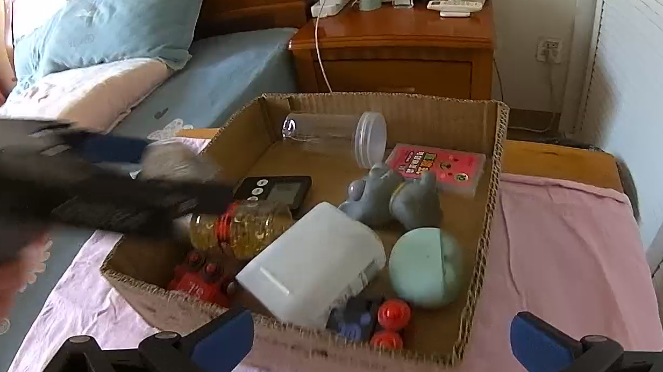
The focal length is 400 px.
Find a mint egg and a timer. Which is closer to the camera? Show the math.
Mint egg: at (425, 275), depth ≈ 25.1 cm
Timer: at (273, 191), depth ≈ 35.1 cm
Compare the depths: 25.1 < 35.1
Answer: mint egg
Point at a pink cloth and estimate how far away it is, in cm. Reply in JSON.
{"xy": [558, 249], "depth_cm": 30.3}
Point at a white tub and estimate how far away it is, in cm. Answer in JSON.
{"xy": [311, 271], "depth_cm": 24.3}
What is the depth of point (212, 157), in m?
0.343
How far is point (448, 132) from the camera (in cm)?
36.7
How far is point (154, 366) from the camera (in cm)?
7.1
